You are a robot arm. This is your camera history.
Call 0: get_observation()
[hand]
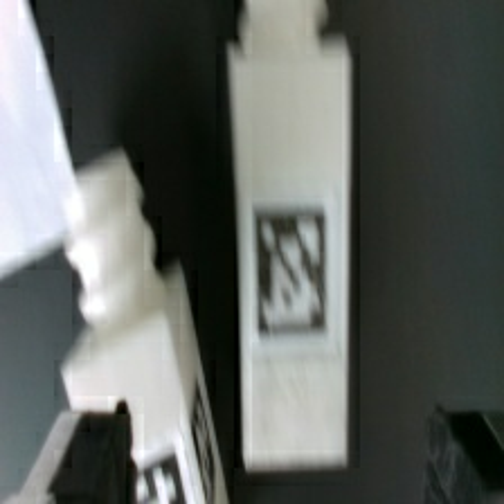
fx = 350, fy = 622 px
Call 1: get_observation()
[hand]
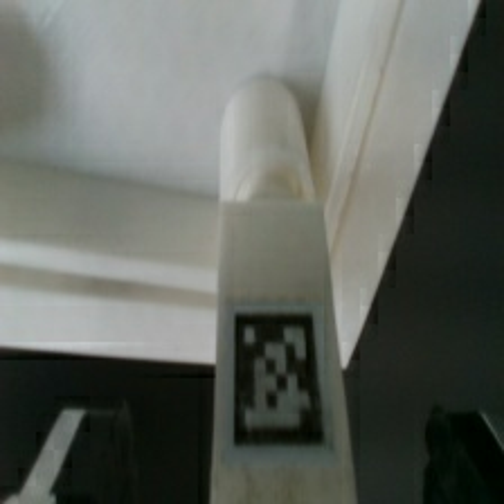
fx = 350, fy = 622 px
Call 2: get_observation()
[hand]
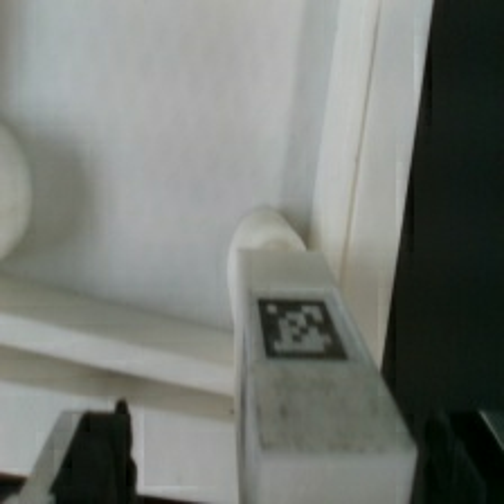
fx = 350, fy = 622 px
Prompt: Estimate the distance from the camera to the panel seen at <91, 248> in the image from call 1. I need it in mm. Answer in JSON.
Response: {"answer_mm": 126}

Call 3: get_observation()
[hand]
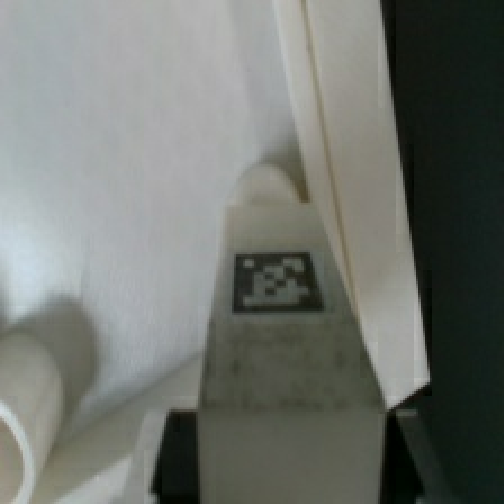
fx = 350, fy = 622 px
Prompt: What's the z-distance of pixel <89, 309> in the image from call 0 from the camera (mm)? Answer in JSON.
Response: {"answer_mm": 108}

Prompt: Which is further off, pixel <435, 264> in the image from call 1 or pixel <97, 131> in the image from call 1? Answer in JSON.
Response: {"answer": "pixel <435, 264> in the image from call 1"}

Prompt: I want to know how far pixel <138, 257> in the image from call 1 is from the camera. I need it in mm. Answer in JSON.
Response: {"answer_mm": 129}

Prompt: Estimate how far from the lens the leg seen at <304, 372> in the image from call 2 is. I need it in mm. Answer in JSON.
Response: {"answer_mm": 81}

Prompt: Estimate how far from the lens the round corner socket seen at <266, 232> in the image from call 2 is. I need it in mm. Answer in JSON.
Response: {"answer_mm": 135}

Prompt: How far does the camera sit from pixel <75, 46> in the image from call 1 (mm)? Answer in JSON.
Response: {"answer_mm": 121}

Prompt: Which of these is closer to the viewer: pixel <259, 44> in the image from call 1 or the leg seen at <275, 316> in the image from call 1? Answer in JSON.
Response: {"answer": "leg seen at <275, 316> in the image from call 1"}

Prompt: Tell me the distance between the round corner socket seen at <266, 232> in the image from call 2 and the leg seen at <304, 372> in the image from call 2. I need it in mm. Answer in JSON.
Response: {"answer_mm": 58}

